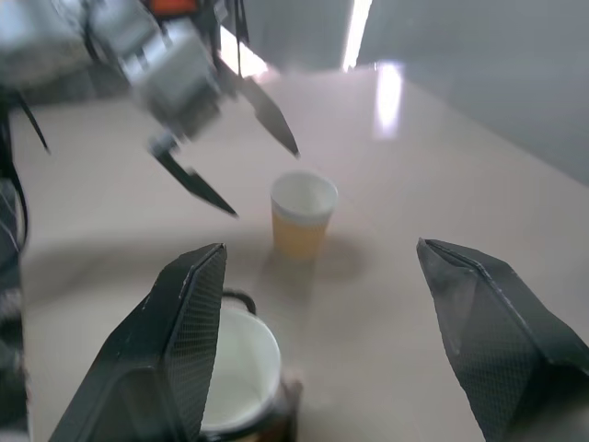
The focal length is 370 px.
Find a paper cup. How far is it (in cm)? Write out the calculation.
Location: (304, 197)
Opposite edges: (283, 253), (312, 173)
Span in the image = √((312 - 283)² + (253 - 173)²) = 85 px
Physical span ≈ 9.3 cm
Distance = focal length · physical span / span in the image = 370 · 9.3 / 85 = 40.5 cm
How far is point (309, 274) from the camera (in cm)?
40.0
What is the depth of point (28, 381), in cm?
29.8
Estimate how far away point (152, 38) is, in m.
0.233
